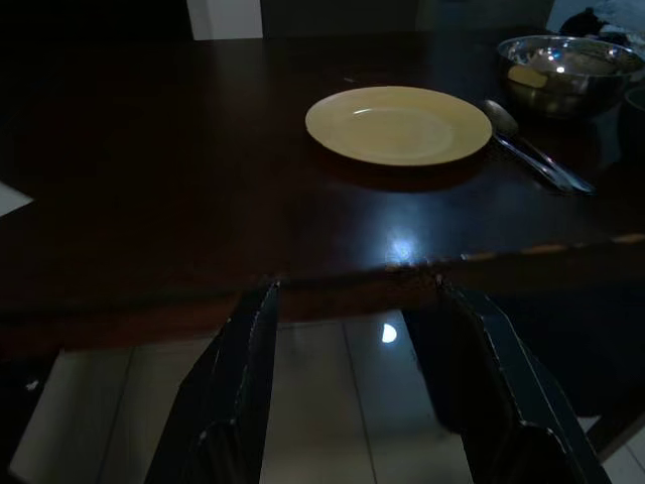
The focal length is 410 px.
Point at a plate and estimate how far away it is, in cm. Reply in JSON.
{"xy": [388, 125], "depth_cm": 45.1}
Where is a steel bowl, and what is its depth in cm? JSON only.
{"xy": [592, 85], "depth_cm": 41.1}
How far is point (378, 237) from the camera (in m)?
0.315
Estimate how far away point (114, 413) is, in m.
0.925
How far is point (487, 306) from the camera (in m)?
0.088
